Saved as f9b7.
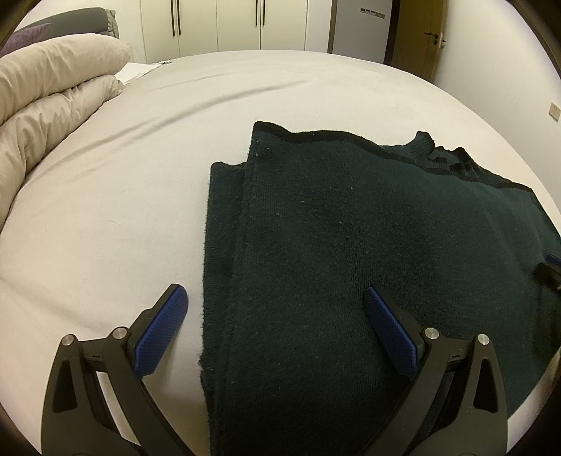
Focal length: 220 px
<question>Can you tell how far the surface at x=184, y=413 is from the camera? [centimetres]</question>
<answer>~8.1 centimeters</answer>
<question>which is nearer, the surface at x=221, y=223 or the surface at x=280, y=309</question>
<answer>the surface at x=280, y=309</answer>
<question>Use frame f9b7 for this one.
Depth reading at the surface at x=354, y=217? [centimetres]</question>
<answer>~13.4 centimeters</answer>
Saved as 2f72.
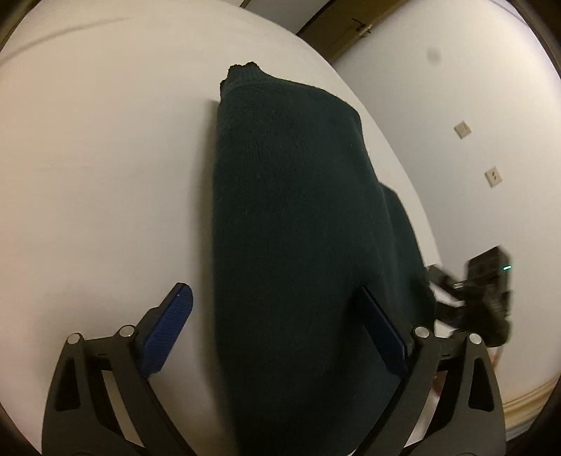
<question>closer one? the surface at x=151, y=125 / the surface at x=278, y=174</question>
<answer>the surface at x=278, y=174</answer>
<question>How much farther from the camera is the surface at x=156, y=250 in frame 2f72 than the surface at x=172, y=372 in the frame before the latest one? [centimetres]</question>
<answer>3.0 centimeters</answer>
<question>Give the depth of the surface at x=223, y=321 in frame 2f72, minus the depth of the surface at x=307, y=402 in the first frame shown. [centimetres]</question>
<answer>3.3 centimeters</answer>
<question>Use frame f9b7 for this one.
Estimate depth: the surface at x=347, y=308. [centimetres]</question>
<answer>~10.8 centimeters</answer>
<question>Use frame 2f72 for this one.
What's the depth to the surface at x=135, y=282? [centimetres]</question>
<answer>~10.6 centimeters</answer>
